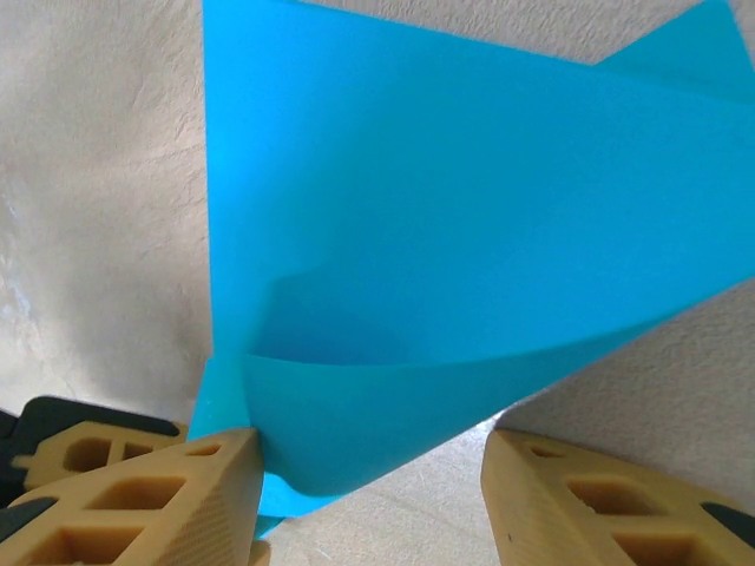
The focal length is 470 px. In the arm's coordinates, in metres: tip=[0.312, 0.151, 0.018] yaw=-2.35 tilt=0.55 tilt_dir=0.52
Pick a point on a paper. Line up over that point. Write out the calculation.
Paper: at (452, 218)
Spot straight below the gripper: (378, 447)
Error right in the picture ≈ 0.012 m
Error up in the picture ≈ 0.048 m
Picture right, in the arm's axes = (cos(yaw), sin(yaw)) = (cos(-2.35), sin(-2.35)) = (-0.703, -0.711)
Picture up, in the arm's axes = (-sin(yaw), cos(yaw)) = (0.711, -0.703)
Move = error right · picture right + error up · picture up = 0.012 · (-0.703, -0.711) + 0.048 · (0.711, -0.703) = (0.026, -0.042) m
Target = tip + move = (0.312, 0.151) + (0.026, -0.042) = (0.338, 0.109) m
Distance to move = √(0.026² + (-0.042)²) = 0.049 m
Already lined up (within 0.02 m)? 0.049 ≥ 0.02, so no
